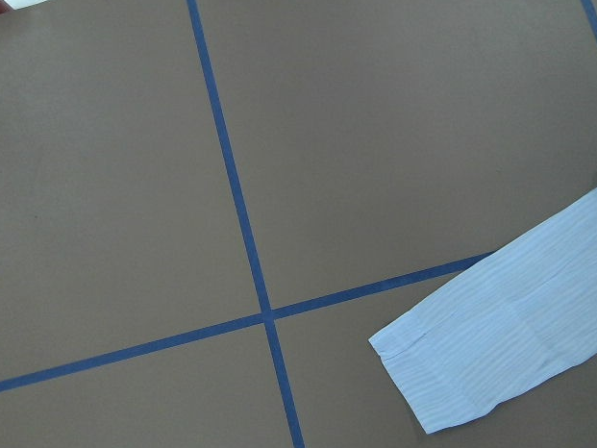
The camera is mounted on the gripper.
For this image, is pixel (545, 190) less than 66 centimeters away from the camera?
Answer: yes
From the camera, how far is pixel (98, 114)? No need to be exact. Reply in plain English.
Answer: It's about 47 centimeters away.
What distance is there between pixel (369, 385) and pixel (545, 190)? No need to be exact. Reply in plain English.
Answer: 26 centimeters or so.
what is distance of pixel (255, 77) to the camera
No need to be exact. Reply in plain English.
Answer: 47 centimeters, roughly.
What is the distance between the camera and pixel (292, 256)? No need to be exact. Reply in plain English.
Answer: Approximately 44 centimeters.
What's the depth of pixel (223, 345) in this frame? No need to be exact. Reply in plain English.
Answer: Estimated at 43 centimeters.
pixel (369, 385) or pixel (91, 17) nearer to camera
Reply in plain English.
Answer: Pixel (369, 385) is closer to the camera.
